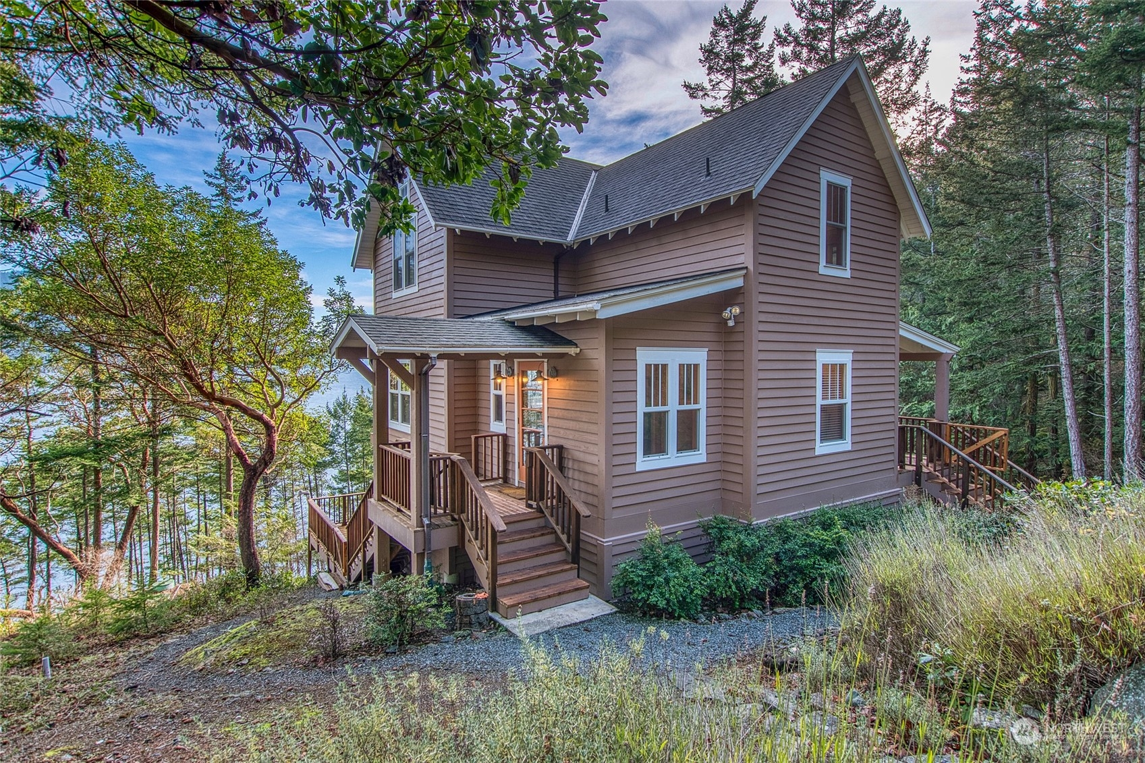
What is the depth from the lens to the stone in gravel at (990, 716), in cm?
292.3
